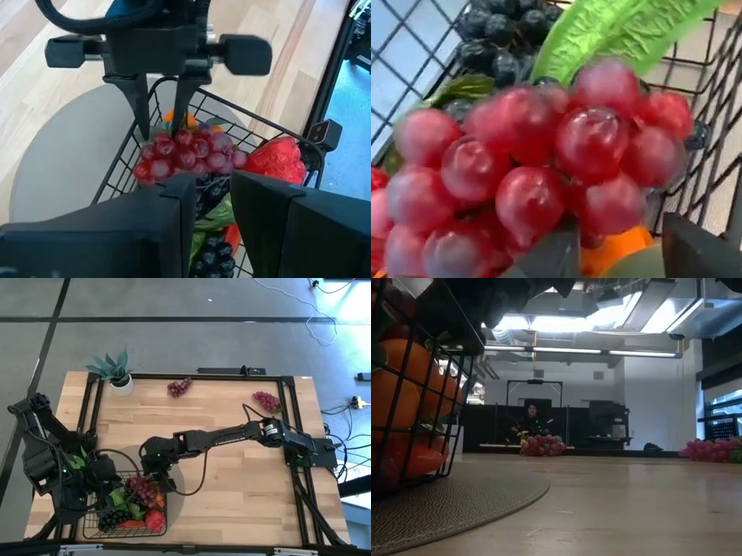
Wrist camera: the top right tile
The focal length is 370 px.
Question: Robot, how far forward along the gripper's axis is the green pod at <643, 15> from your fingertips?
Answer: Estimated 11.0 centimetres.

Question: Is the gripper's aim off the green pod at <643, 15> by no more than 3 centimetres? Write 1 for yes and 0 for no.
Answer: 0

